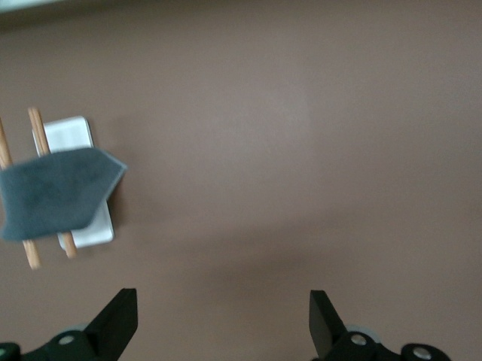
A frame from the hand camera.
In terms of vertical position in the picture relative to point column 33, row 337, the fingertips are further up.
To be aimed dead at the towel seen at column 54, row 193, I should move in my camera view up.
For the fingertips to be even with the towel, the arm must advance 30 centimeters.
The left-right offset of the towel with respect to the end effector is 29 centimeters left.
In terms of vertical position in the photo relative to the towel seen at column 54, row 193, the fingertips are further down.
